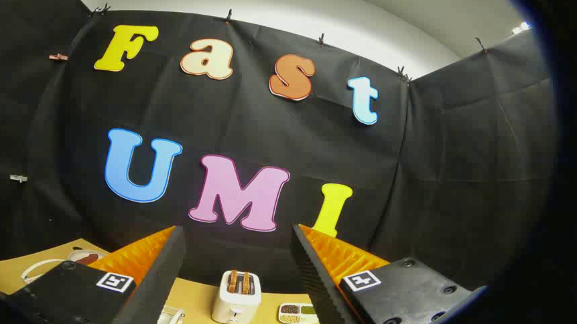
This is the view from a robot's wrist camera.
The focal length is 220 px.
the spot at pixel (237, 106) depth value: 833 mm
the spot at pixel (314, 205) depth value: 905 mm
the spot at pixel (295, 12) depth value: 1171 mm
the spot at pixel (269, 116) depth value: 870 mm
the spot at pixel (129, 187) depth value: 676 mm
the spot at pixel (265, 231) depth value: 834 mm
